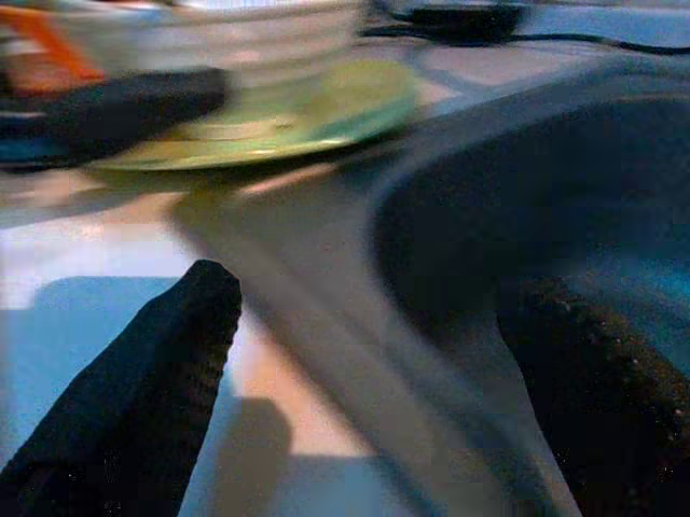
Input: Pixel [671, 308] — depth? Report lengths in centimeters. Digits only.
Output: 35.5
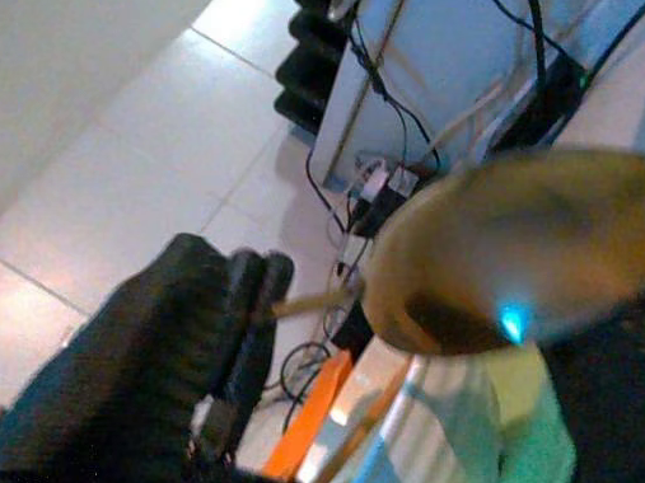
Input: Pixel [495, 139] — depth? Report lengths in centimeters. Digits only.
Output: 53.9
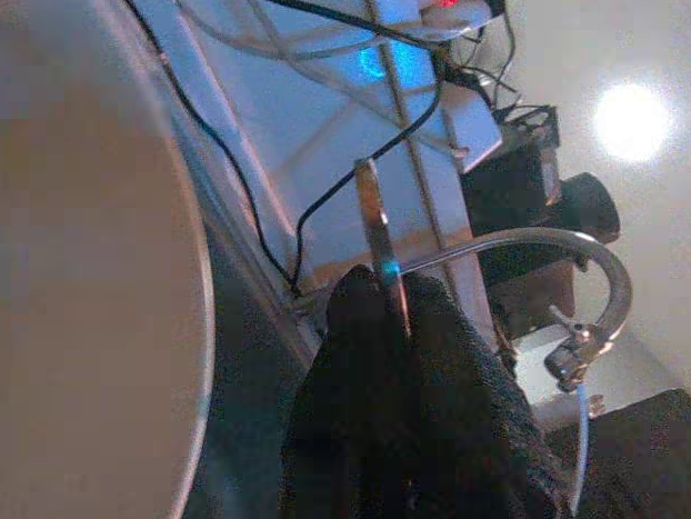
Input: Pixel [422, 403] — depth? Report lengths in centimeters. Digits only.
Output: 6.3
